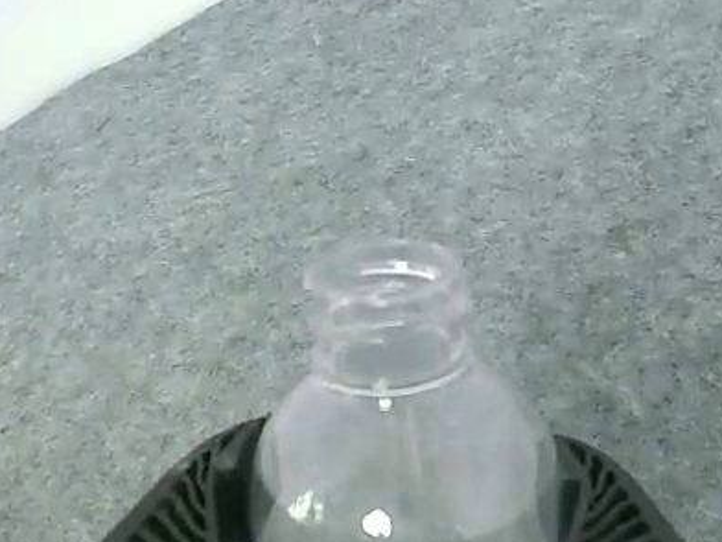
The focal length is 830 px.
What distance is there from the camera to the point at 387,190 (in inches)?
12.61

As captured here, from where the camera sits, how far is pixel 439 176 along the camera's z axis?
0.32 m

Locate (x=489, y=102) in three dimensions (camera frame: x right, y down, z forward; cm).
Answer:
(5.0, -6.6, 32.6)

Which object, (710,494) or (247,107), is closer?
(710,494)

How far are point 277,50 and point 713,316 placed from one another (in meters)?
0.24

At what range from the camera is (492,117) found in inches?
12.65

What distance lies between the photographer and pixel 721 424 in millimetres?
222

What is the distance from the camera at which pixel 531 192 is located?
29.4 cm

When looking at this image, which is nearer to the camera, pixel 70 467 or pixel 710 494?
pixel 710 494

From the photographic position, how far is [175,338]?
1.019 feet

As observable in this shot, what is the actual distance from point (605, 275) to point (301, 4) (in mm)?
219

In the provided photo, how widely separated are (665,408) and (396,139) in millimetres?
156

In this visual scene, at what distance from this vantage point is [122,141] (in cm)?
38.9

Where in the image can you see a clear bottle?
[400,424]

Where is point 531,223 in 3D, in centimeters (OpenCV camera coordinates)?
(6.0, -1.7, 28.8)

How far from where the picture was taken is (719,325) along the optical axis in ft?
0.78

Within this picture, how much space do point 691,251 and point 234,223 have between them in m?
0.17

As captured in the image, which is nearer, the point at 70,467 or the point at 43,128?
the point at 70,467
